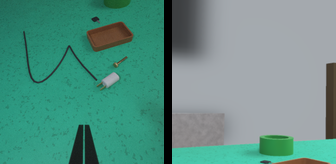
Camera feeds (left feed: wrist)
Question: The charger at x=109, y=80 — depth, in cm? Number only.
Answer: 32.0

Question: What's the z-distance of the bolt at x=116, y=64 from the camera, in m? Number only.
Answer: 0.352

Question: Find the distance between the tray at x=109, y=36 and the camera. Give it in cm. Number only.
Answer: 43.1

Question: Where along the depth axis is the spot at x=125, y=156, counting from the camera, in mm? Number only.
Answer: 249

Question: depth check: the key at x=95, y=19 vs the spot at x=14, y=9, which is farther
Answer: spot at x=14, y=9

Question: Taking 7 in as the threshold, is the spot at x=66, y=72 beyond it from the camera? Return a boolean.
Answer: True

